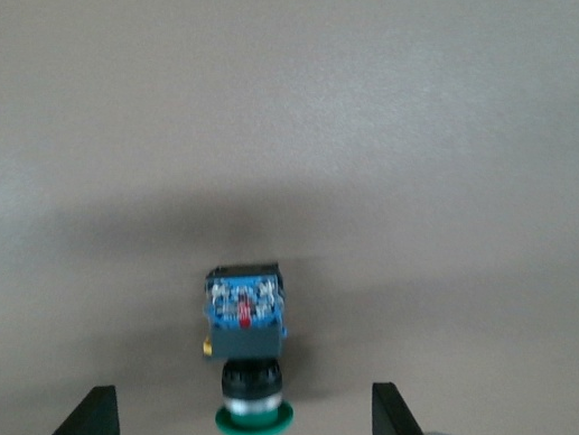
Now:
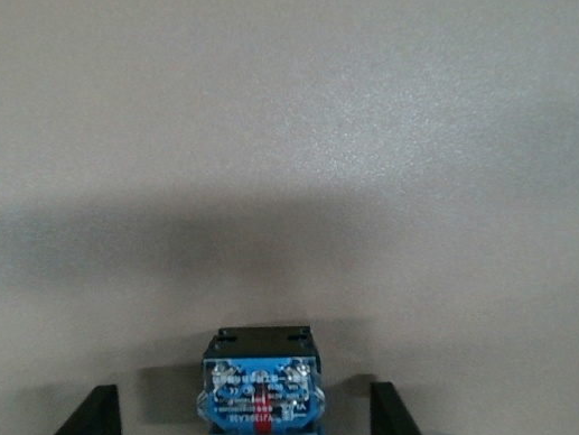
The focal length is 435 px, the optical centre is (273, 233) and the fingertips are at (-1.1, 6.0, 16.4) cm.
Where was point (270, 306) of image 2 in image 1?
[250, 250]
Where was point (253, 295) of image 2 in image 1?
[238, 243]
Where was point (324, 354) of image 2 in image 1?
[287, 281]
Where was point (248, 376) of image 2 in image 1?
[235, 290]
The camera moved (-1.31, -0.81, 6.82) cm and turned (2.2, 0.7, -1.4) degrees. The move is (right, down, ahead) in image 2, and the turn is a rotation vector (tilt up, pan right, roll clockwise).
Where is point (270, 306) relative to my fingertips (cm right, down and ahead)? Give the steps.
In image 1: (250, 250)
Lens distortion: small
With the camera's turn undone = (250, 250) rotated by (-2.2, -0.7, 1.4) degrees = (244, 266)
Parallax in y = 266 - 306 = -40 px
Pixels from centre = 266 - 233 = 33 px
Depth = (focal length * move down - pixels from centre * move ahead) / parallax = (435 * (-0.81) - 33 * 6.82) / (-40) = (-352.35 - 225.06) / (-40) = -577.41 / (-40) = 14.4 cm
Right of the camera = (x - centre x) * depth / focal length = (270 - 273) * 14.4 / 435 = -0.1 cm
Down from the camera = (y - centre y) * depth / focal length = (306 - 233) * 14.4 / 435 = 2.4 cm
From the fingertips = (right, down, depth) - fingertips = (-0.1, 2.4, 14.4) - (-1.1, 6.0, 16.4) = (1.0, -3.6, -2.0) cm
Would closing now pinch that exact spot? no
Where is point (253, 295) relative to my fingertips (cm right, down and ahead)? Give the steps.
In image 1: (238, 243)
Lens distortion: small
With the camera's turn undone = (238, 243) rotated by (-2.2, -0.7, 1.4) degrees = (232, 259)
Parallax in y = 259 - 295 = -36 px
Pixels from centre = 259 - 233 = 26 px
Depth = (focal length * move down - pixels from centre * move ahead) / parallax = (435 * (-0.81) - 26 * 6.82) / (-36) = (-352.35 - 177.32) / (-36) = -529.67 / (-36) = 14.7 cm
Right of the camera = (x - centre x) * depth / focal length = (253 - 273) * 14.7 / 435 = -0.7 cm
Down from the camera = (y - centre y) * depth / focal length = (295 - 233) * 14.7 / 435 = 2.1 cm
From the fingertips = (right, down, depth) - fingertips = (-0.7, 2.1, 14.7) - (-1.1, 6.0, 16.4) = (0.4, -3.9, -1.7) cm
Would closing now pinch that exact spot? no
